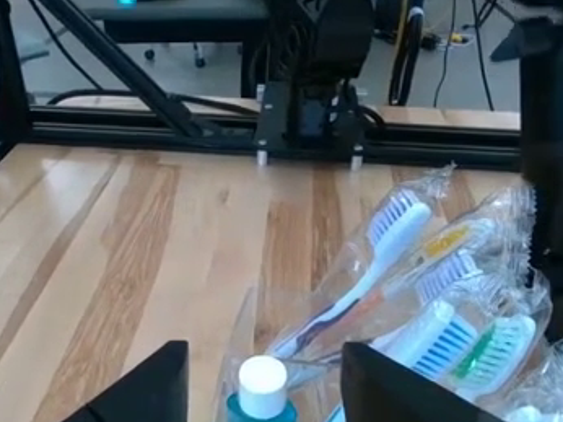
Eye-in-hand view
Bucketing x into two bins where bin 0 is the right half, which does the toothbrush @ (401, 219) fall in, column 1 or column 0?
column 0

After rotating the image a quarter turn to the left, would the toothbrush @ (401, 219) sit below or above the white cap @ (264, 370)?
above

